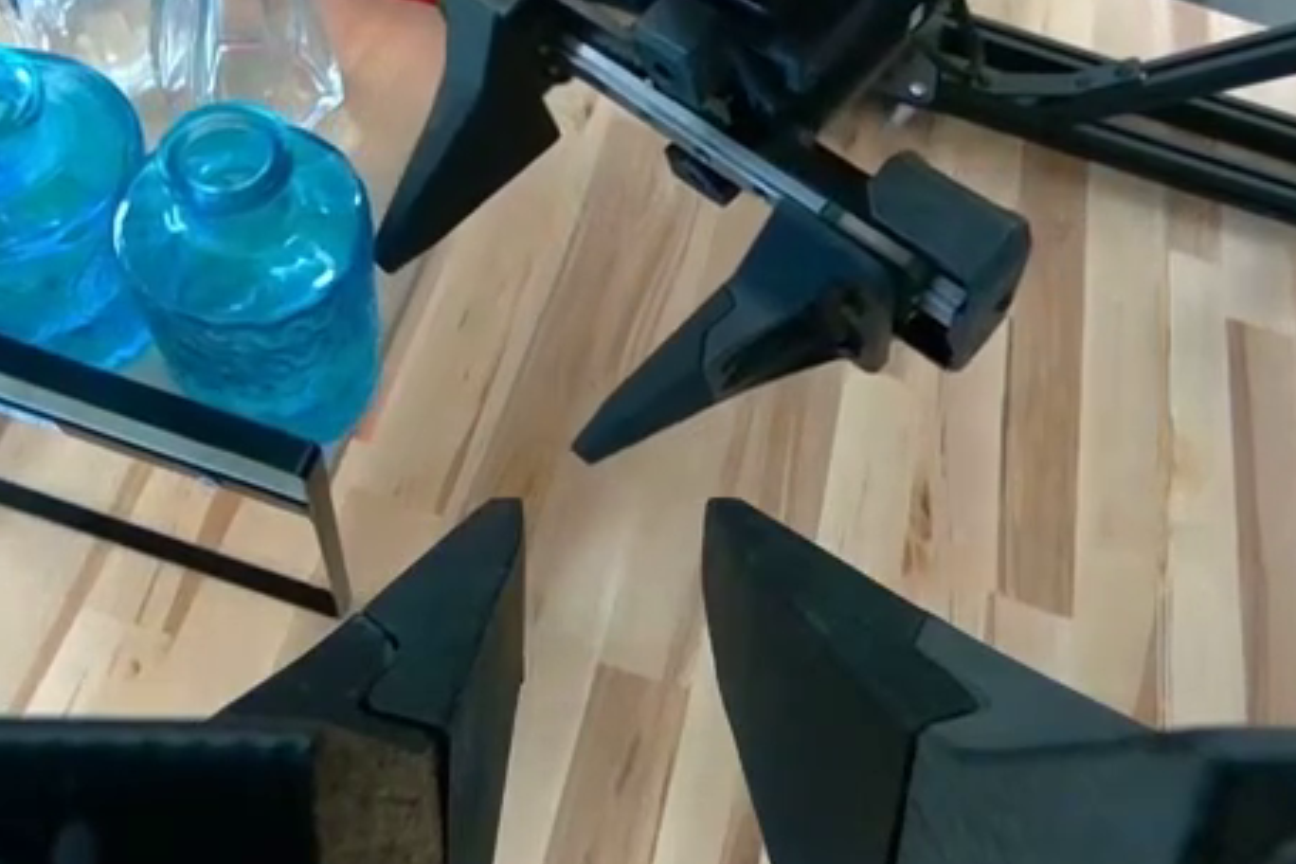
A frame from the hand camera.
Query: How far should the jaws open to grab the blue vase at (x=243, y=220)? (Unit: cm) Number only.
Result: 5.6
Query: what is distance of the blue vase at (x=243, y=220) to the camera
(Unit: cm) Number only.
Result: 20.9
